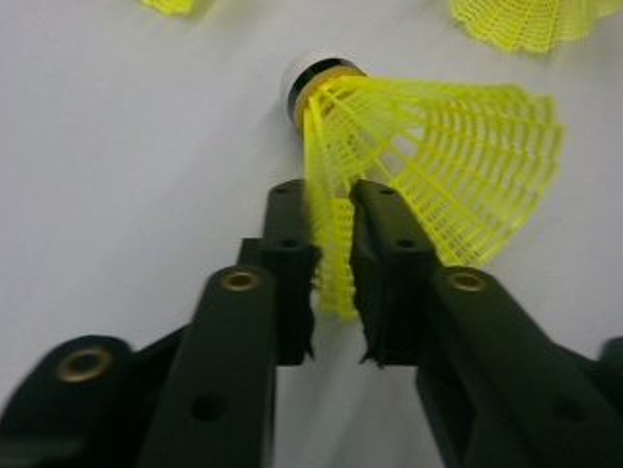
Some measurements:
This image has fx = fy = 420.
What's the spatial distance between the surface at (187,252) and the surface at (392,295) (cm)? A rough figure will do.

7 cm

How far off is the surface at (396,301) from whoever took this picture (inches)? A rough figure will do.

3 in

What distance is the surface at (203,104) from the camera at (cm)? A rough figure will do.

16 cm

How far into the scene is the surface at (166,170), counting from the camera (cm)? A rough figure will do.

14 cm

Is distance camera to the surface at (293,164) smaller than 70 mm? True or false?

false

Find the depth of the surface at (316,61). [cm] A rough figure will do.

12 cm

